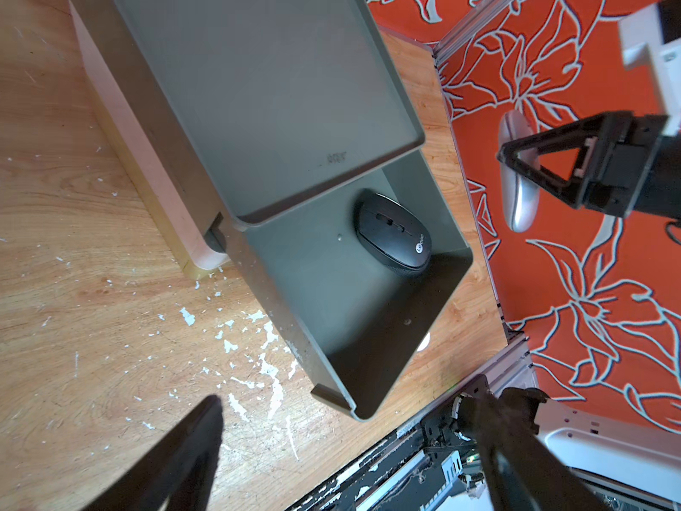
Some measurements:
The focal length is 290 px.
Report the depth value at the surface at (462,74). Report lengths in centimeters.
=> 74.2
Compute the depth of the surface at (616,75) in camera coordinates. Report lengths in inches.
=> 20.2
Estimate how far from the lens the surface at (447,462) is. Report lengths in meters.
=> 0.494
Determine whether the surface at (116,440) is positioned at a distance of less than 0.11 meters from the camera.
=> No
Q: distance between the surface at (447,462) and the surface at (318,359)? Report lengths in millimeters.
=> 453
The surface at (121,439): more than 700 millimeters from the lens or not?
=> No
